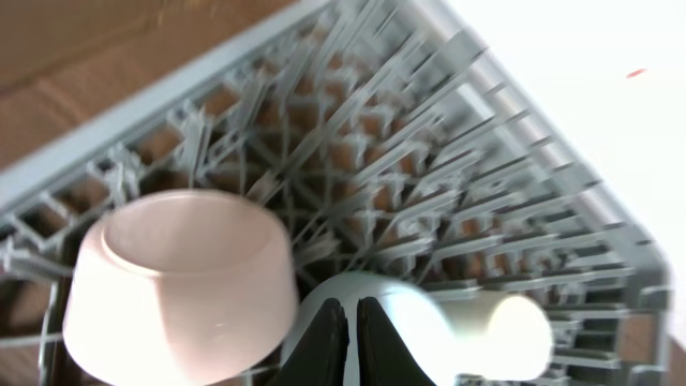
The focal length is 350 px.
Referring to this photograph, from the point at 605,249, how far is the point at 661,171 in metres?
0.106

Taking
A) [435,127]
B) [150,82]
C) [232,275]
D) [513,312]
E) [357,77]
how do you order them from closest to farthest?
1. [232,275]
2. [513,312]
3. [150,82]
4. [357,77]
5. [435,127]

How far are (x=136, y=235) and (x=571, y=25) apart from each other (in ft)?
1.339

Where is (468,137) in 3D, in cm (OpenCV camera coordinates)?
(13.3, -6.0, 37.4)

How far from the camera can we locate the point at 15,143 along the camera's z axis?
234mm

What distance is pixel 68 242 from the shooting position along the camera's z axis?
0.222 meters

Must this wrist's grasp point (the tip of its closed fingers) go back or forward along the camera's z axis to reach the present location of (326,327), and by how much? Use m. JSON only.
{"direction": "back", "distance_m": 0.020}

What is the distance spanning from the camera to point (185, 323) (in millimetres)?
147

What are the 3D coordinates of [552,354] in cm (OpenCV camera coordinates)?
(23.3, 18.1, 38.8)

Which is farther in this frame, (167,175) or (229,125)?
(229,125)

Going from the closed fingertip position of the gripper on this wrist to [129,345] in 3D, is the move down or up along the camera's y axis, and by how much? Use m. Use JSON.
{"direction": "down", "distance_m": 0.029}

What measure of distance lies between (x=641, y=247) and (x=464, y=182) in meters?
0.213

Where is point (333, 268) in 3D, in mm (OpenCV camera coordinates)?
(-10, 64, 297)

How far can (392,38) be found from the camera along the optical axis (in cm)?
39.3

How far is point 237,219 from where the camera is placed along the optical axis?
19.6 centimetres

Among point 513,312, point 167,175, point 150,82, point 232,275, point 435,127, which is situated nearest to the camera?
point 232,275

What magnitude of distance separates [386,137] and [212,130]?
0.572 ft

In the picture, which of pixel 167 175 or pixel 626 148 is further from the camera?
pixel 626 148

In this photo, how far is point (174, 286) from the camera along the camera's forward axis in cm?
14.8

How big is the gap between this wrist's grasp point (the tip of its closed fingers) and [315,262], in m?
0.201

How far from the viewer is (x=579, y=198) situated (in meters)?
0.395

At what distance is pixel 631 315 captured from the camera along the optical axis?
1.225 feet

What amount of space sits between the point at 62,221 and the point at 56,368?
0.091 metres

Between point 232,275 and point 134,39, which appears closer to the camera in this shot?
point 232,275

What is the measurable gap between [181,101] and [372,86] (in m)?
0.190

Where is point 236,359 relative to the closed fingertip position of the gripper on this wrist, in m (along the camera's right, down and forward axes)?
(-0.049, 0.042, 0.062)

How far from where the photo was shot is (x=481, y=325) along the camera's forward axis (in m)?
0.242
